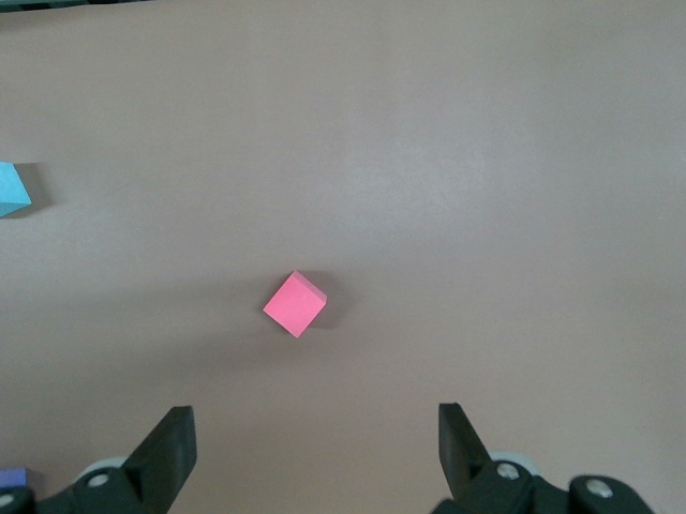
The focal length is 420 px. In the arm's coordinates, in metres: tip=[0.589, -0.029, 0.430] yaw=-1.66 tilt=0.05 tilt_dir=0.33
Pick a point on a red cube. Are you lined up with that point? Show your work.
Red cube: pixel (295, 304)
Spot straight below the gripper: (341, 279)
Error right in the image ~ -0.060 m
Error up in the image ~ -0.024 m
Image right, in the arm's axes = (cos(yaw), sin(yaw)) = (cos(-1.66), sin(-1.66)) = (-0.089, -0.996)
Image up, in the arm's axes = (-sin(yaw), cos(yaw)) = (0.996, -0.089)
Move = error right * image right + error up * image up = -0.060 * (-0.089, -0.996) + (-0.024) * (0.996, -0.089) = (-0.019, 0.062) m
New position = tip + move = (0.589, -0.029) + (-0.019, 0.062) = (0.570, 0.033) m
Length of the move = sqrt((-0.019)**2 + 0.062**2) = 0.065 m
Lined up (within 0.02 m)? 0.065 >= 0.02, so no
